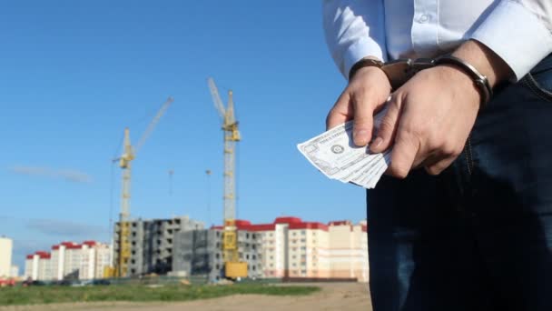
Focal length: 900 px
Prompt: Looking at this photo, what's the depth of the shirt cuff seen at [361, 53]?
Response: 1.46 metres

Prompt: What is the depth value of pixel [395, 254]?
Response: 1.46 metres

Prompt: Based on this photo, what's the distance between the shirt cuff seen at [361, 53] and pixel [508, 147]?
Response: 0.28 metres

Prompt: Please compute the straight-line distance between pixel [395, 254] and pixel [531, 95].
Response: 0.34 metres

